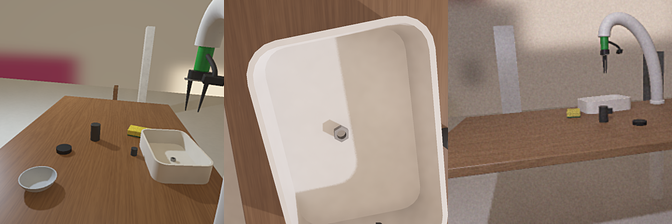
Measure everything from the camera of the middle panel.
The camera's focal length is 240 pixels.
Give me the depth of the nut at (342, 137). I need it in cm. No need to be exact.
34cm.

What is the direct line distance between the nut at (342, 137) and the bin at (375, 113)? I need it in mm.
57mm.

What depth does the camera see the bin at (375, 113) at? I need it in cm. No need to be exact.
34cm.

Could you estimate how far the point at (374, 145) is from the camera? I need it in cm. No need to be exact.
35cm.

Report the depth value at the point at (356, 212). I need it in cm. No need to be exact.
38cm.

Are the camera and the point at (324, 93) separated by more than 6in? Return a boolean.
True

